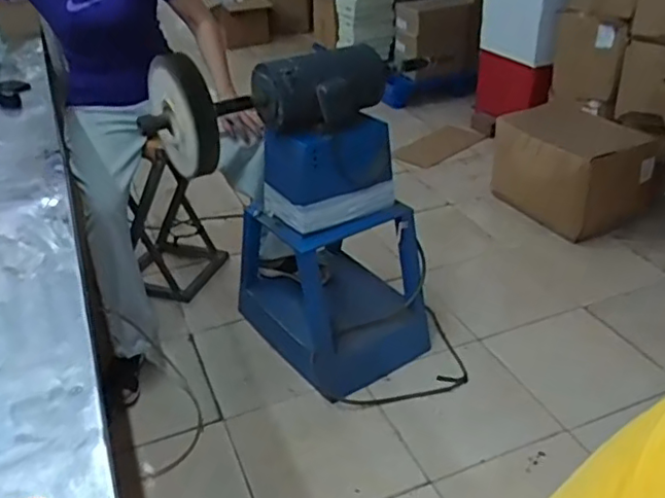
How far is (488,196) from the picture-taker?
2.72 meters

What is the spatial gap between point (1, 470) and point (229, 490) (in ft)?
3.14

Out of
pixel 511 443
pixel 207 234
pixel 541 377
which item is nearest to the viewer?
pixel 511 443

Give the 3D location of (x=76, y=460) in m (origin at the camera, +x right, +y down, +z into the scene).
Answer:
(-0.258, 0.213, 0.649)

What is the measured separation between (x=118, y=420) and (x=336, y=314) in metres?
0.64

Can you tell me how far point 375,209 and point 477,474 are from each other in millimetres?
714

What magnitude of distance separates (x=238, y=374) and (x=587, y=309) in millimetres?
1116

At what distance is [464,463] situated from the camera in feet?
5.25

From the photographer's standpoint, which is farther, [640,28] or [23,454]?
[640,28]

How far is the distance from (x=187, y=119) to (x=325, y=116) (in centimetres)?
37.5

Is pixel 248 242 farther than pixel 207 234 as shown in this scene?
No

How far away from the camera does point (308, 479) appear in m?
1.56

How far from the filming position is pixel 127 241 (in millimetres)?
1792

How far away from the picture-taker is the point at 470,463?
62.95 inches

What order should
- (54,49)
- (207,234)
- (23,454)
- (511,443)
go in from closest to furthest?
(23,454) < (511,443) < (54,49) < (207,234)

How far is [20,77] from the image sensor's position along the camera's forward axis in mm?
1744

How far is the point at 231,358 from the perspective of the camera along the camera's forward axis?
1887 mm

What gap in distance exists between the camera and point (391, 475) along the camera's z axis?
61.98 inches

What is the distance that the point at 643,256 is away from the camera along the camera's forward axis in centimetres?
232.6

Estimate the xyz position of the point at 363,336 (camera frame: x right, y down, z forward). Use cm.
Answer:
(8.8, 24.7, 181.2)

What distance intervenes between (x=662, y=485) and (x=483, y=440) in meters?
1.53

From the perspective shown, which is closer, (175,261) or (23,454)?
(23,454)

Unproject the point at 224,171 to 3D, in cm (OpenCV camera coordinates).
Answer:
(-32.3, -23.4, 194.0)
